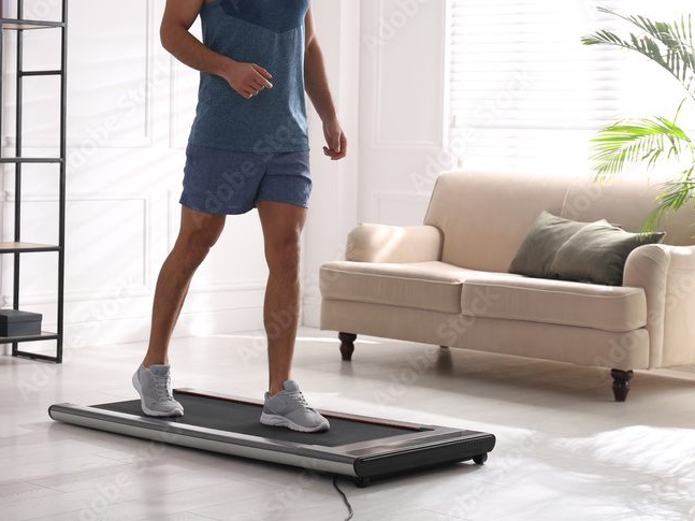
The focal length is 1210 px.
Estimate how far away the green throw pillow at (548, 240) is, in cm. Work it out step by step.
Opposite edges: (508, 270), (588, 222)
Real size ≈ 40.3 cm
Size in pixels = √((588 − 508)² + (270 − 222)²) = 93 px
Depth = focal length × real size ÷ size in pixels = 1210 × 40.3 ÷ 93 = 524.3 cm
